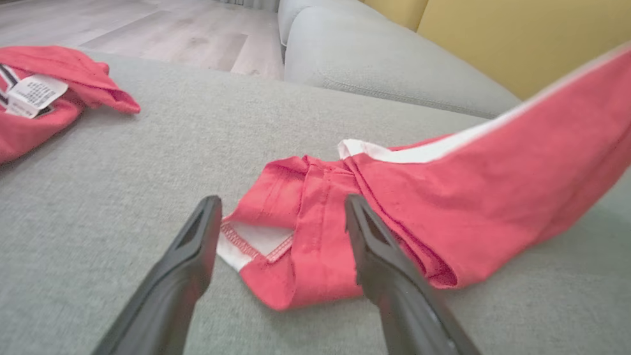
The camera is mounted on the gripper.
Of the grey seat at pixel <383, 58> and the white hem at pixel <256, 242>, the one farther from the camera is the grey seat.
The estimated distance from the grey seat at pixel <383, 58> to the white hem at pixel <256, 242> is 27 inches.
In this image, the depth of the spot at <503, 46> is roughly 39 inches.
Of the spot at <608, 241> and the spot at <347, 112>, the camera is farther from the spot at <347, 112>.
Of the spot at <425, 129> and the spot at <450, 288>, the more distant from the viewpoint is the spot at <425, 129>.
